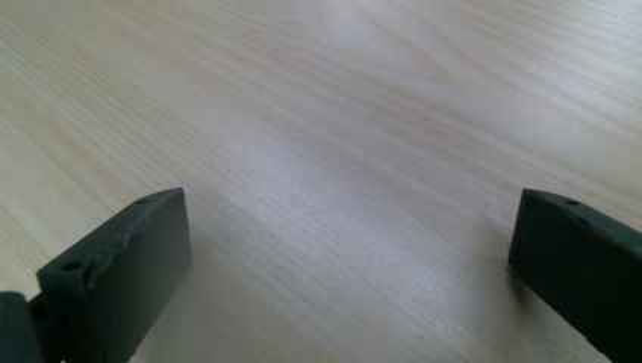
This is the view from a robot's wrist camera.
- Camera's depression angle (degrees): 63
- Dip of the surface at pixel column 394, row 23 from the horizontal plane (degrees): 0
